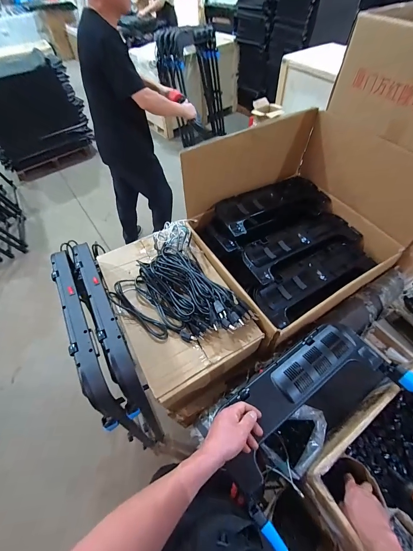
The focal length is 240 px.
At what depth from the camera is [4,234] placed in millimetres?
2162

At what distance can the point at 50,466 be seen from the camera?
1.470m

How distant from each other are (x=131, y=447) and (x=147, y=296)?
0.952m

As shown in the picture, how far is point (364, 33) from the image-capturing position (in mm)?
681

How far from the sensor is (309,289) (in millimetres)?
843

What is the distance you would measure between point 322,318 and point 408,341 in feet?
4.148

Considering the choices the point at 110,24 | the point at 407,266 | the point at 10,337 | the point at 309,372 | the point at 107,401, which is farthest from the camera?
the point at 10,337

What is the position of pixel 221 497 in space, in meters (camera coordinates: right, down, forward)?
(0.040, 0.582, 0.642)

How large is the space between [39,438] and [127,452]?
689mm

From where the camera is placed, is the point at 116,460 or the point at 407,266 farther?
the point at 116,460

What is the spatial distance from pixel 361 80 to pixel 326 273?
598 mm

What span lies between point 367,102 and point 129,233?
5.684ft

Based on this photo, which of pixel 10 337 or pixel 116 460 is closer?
pixel 116 460

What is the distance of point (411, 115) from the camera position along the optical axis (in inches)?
26.84

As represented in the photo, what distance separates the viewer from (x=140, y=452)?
122.3cm

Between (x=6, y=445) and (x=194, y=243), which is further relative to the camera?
(x=6, y=445)

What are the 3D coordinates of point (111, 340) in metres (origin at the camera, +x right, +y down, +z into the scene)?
(-0.213, 0.146, 0.550)

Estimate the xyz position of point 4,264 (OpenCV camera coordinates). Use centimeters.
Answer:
(-171.1, -9.5, 207.2)

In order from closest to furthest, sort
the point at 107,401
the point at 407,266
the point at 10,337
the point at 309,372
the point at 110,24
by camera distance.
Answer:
1. the point at 107,401
2. the point at 309,372
3. the point at 407,266
4. the point at 110,24
5. the point at 10,337

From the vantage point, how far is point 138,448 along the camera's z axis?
1235 millimetres

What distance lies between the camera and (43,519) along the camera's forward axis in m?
1.357

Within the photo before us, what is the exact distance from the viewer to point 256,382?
62.2 centimetres

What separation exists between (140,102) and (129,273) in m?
0.941
